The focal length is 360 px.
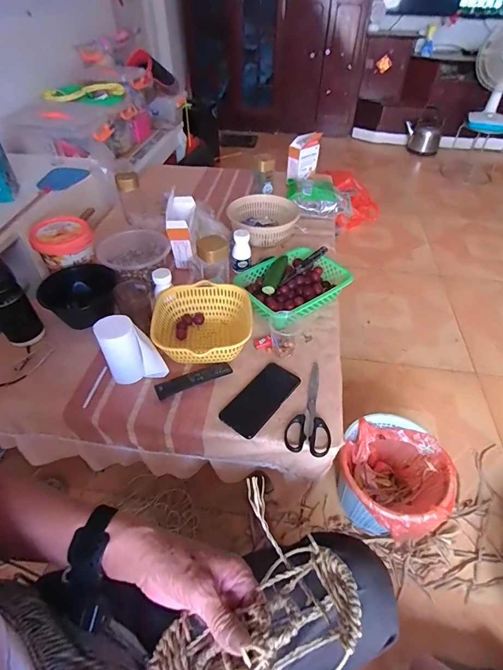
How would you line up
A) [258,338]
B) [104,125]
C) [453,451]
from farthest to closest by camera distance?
1. [104,125]
2. [453,451]
3. [258,338]

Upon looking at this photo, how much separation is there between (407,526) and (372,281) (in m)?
1.084

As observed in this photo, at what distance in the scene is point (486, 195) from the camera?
2144 millimetres

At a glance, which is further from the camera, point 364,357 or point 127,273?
point 364,357

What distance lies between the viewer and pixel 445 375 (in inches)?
48.70

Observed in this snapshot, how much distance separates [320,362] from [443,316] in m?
0.989

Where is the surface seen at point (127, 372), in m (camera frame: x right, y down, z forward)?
(-0.225, 0.068, 0.648)

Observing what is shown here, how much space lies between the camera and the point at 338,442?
1.994 feet

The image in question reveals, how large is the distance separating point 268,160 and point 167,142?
86.7 cm

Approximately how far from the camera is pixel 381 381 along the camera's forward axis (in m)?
1.229

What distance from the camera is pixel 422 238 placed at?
1835 millimetres

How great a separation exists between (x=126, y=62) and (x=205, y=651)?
206.1 cm

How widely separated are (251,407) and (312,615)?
1.170 feet

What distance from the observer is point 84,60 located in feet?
5.212

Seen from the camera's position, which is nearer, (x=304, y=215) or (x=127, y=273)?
(x=127, y=273)

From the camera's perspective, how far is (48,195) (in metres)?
1.020

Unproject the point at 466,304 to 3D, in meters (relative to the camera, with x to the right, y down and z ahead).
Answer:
(0.904, -0.130, 1.499)

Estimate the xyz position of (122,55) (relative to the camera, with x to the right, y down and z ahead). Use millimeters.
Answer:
(-603, -1310, 1664)

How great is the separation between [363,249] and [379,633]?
156.0 cm

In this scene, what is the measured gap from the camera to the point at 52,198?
3.366 ft

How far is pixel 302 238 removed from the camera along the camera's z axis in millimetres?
1065

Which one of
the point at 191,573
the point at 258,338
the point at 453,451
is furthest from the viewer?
the point at 453,451

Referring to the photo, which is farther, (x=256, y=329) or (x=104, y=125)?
(x=104, y=125)
